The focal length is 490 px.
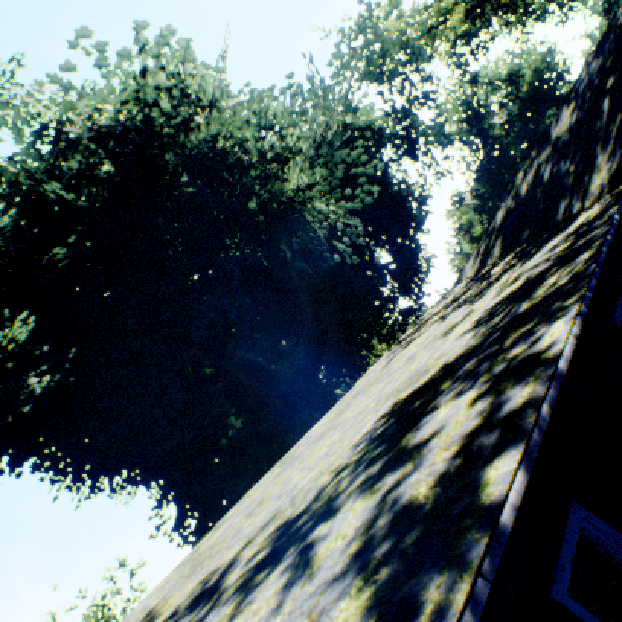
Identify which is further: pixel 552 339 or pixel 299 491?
pixel 299 491

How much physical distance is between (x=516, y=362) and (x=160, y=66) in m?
15.5

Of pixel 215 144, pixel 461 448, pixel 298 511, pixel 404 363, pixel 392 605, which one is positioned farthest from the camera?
pixel 215 144

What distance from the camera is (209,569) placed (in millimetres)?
5761

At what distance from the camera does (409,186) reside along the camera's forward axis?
23733 mm

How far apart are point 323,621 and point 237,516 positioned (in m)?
5.57

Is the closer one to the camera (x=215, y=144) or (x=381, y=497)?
(x=381, y=497)

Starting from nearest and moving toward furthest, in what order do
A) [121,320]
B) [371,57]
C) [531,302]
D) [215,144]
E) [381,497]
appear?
[381,497] < [531,302] < [215,144] < [121,320] < [371,57]

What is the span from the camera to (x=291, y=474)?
734 centimetres

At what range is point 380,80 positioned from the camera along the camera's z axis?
65.4ft

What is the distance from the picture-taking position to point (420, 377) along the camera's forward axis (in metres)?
6.65

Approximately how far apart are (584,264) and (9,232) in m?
19.4

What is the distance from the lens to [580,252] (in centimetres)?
611

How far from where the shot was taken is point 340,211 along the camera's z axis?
17.0m

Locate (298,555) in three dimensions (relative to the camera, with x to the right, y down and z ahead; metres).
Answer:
(-0.10, 1.92, 3.82)

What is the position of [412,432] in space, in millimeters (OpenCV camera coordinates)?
(947, 1125, 4517)

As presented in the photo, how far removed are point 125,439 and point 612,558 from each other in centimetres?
1938

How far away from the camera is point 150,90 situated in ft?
51.3

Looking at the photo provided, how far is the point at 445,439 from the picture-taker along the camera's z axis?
365 cm

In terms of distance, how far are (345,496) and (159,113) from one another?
15037mm

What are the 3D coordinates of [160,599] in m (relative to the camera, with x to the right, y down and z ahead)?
(-1.93, 3.74, 6.32)

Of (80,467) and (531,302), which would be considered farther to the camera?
(80,467)

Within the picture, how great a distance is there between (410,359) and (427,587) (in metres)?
6.90
